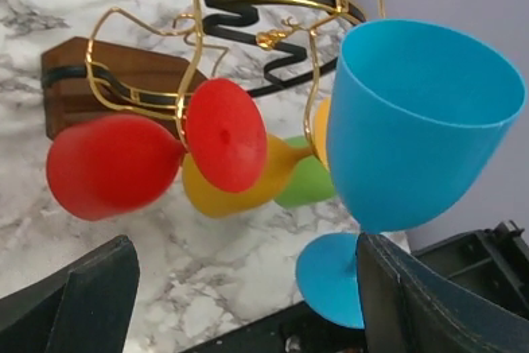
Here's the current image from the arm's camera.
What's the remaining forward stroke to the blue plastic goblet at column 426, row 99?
Around 12.7 cm forward.
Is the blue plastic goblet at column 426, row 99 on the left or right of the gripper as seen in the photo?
right
